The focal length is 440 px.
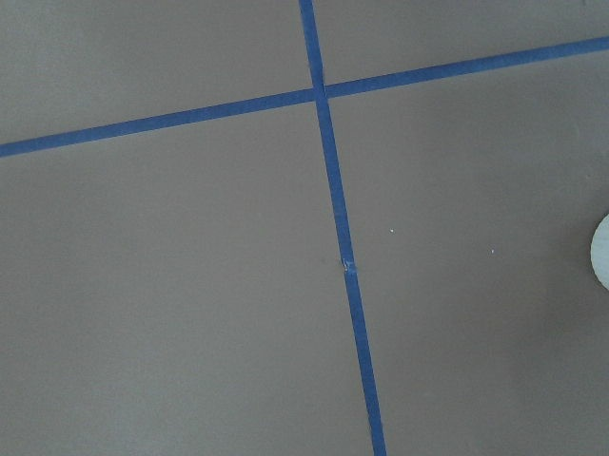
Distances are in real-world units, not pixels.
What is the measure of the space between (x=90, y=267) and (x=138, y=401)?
11.5 centimetres

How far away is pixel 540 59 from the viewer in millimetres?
334

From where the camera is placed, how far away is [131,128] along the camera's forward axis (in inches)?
13.64

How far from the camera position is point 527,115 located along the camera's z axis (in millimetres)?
336

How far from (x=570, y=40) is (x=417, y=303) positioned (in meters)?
0.231

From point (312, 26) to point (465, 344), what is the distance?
0.274m

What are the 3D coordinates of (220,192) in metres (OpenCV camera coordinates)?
(-0.066, -0.030, 0.347)

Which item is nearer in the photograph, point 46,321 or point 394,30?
point 394,30

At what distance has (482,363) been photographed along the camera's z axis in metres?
0.348

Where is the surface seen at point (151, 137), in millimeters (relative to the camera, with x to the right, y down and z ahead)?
(-120, -73, 347)

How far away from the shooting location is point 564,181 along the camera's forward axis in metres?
0.338

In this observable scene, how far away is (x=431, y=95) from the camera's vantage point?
33.8 centimetres

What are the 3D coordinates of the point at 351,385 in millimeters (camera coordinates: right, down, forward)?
(37, 123, 352)

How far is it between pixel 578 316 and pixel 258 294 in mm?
250

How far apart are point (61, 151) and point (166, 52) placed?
0.374 ft

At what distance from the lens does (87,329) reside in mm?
357

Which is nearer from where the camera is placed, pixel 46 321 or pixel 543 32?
pixel 543 32

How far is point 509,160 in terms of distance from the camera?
0.339m

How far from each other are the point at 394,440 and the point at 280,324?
131 millimetres

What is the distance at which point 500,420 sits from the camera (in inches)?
13.79
